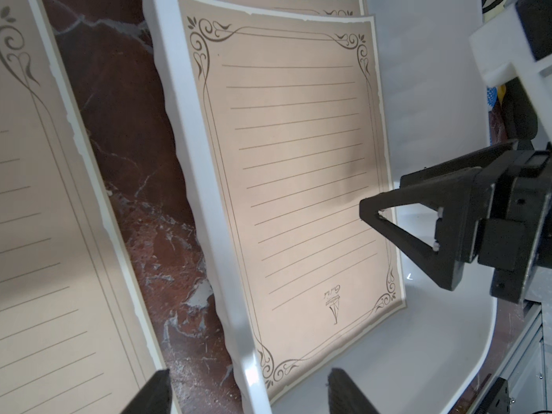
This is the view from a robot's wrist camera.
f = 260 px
The approach depth from the fingertips to the paper at (17, 351) is about 0.026 metres.
Aligning the TCP with the paper at (17, 351) requires a shift to the left.
